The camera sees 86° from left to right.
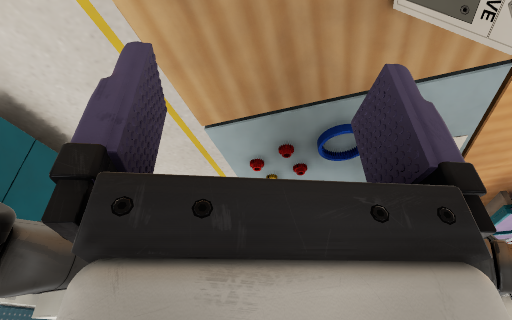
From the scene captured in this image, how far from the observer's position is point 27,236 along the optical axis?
251 millimetres

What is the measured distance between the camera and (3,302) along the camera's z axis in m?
1.903

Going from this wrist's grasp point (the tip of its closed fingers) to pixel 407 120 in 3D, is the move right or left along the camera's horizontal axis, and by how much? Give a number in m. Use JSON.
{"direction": "right", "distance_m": 0.050}

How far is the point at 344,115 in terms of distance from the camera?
2.003 ft

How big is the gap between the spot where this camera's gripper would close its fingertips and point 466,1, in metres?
0.338

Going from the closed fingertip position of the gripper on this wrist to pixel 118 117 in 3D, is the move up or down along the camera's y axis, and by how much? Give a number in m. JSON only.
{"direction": "down", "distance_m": 0.020}

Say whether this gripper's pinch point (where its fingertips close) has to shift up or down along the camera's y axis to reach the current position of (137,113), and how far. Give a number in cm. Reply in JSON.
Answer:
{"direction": "down", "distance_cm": 1.7}

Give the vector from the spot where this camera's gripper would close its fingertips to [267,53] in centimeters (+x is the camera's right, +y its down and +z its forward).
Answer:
(1.5, -15.1, 34.9)

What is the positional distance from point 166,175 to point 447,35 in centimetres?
55.3

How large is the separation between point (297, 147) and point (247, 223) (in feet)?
2.152

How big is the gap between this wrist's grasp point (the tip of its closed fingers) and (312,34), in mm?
374

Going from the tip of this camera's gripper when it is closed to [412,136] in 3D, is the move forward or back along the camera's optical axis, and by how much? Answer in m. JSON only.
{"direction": "back", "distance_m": 0.030}

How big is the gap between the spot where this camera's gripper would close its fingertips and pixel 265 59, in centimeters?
38.7

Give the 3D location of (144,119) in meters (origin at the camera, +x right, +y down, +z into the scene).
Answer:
(-0.041, -0.015, 0.101)

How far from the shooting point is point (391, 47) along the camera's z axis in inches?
18.52

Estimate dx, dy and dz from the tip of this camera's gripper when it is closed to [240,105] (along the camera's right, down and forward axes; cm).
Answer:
(-3.8, -8.2, 45.3)

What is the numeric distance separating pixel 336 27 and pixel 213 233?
46.2 cm

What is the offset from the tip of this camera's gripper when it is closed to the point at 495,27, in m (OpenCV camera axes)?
(0.262, -0.115, 0.180)

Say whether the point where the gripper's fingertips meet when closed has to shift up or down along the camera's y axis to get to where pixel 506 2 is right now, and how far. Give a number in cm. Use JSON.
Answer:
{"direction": "up", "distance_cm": 13.0}

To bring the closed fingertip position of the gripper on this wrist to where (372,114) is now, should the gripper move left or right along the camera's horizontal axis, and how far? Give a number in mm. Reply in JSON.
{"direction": "right", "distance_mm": 48}
